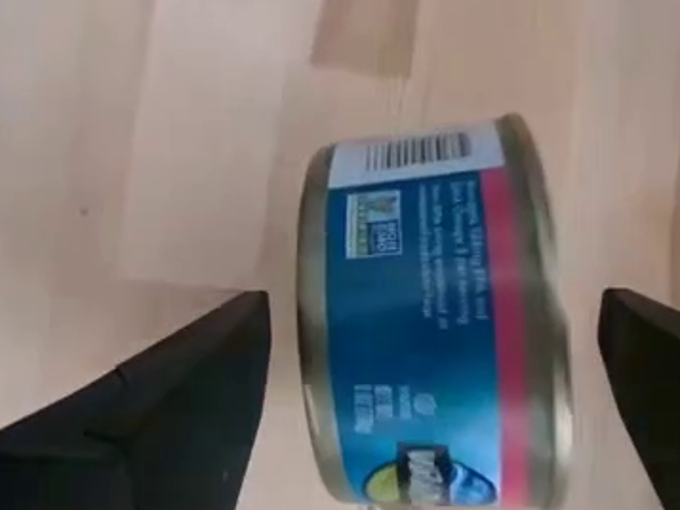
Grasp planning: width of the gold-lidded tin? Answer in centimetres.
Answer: roughly 4.3 cm
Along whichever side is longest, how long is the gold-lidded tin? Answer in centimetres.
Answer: roughly 6.6 cm
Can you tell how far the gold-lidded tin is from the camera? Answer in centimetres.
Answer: roughly 10.0 cm
